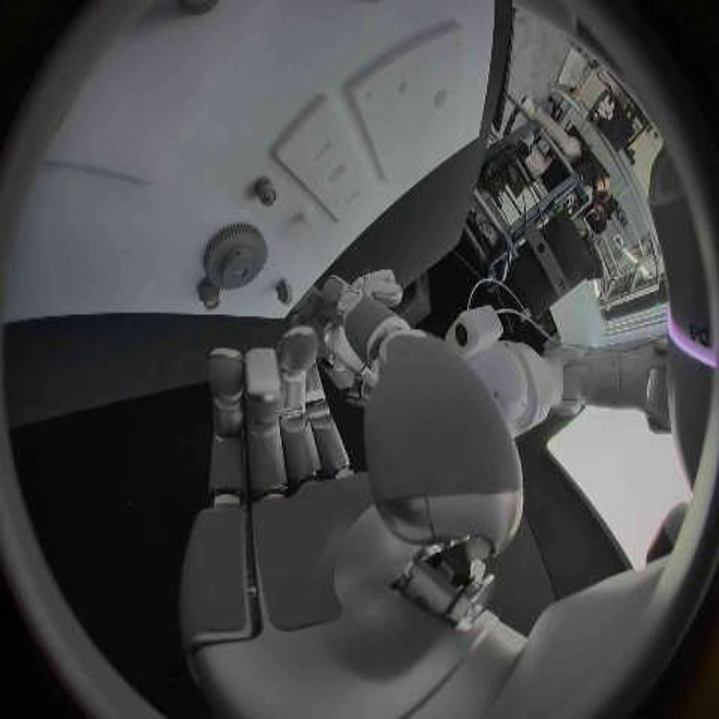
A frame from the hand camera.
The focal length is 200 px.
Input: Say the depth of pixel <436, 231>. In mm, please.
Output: 409 millimeters
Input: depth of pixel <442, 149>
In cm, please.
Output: 18.6 centimeters
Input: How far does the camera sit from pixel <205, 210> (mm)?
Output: 114 millimeters
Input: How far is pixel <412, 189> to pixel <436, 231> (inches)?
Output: 8.2 inches
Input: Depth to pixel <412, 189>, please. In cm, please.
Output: 23.8 centimeters
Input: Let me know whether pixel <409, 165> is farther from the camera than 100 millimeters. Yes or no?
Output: Yes
